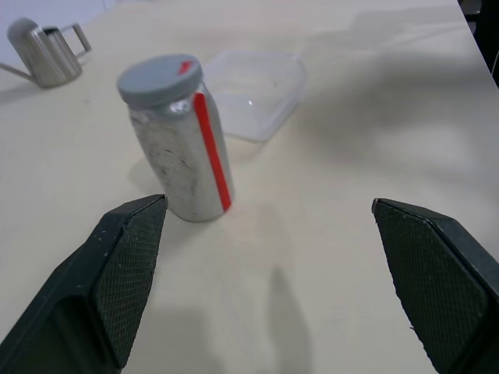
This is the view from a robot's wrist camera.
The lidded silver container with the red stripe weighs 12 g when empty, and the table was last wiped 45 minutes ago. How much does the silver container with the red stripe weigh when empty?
It weighs 12 g when empty.
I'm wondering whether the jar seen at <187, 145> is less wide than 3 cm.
no
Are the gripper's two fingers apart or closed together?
Apart
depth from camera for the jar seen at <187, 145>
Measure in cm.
approx. 19.6 cm
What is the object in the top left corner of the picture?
A small metal pitcher
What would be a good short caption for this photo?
Gripper facing items on a pale table
